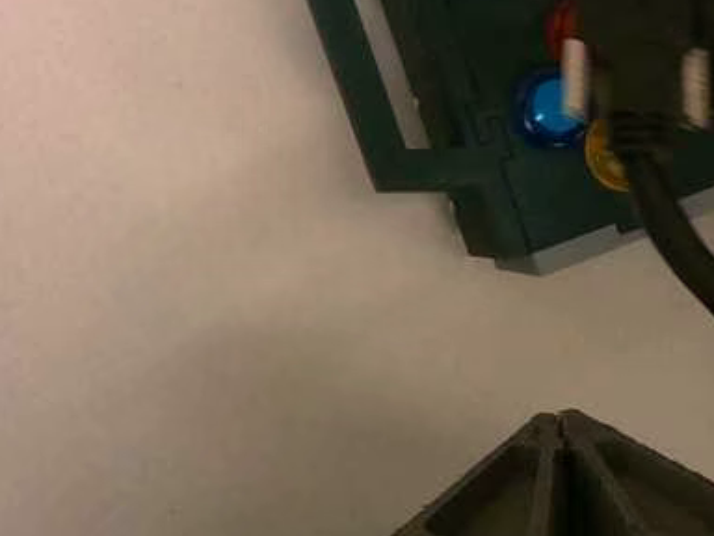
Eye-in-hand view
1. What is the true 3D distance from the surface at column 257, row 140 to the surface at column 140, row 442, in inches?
They're about 5.9 inches apart.
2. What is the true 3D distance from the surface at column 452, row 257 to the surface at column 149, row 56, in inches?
They're about 6.5 inches apart.
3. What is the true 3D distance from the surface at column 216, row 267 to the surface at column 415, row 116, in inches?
They're about 4.6 inches apart.
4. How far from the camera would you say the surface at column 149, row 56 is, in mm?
The camera is 388 millimeters from the surface at column 149, row 56.
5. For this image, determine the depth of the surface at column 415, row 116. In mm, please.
Around 393 millimeters.
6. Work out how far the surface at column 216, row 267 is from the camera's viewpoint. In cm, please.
The camera is 39.2 centimeters from the surface at column 216, row 267.
